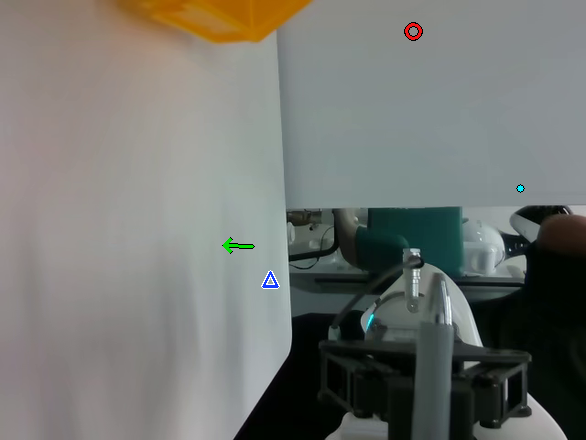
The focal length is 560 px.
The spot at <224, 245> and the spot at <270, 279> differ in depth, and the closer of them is the spot at <224, 245>.
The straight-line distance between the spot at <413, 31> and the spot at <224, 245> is 391 millimeters.
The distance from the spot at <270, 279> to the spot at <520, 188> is 342 millimeters.
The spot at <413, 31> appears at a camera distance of 723 millimeters.
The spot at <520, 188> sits 722 millimeters from the camera.
